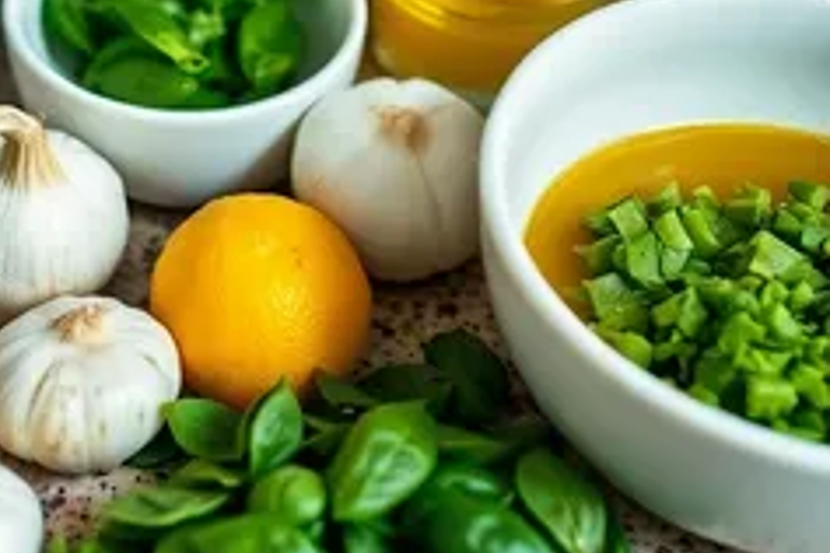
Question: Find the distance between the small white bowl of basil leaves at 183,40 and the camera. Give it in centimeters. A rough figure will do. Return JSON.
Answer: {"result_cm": 112}

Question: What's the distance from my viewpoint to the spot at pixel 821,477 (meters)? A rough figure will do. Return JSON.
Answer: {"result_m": 0.95}

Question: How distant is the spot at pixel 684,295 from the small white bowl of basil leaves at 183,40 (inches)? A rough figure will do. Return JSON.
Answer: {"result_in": 8}

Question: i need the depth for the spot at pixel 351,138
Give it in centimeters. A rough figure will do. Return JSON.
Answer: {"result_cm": 108}

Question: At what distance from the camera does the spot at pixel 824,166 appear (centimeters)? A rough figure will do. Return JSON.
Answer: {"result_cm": 109}

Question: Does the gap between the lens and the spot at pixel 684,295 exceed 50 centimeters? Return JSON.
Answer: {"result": true}

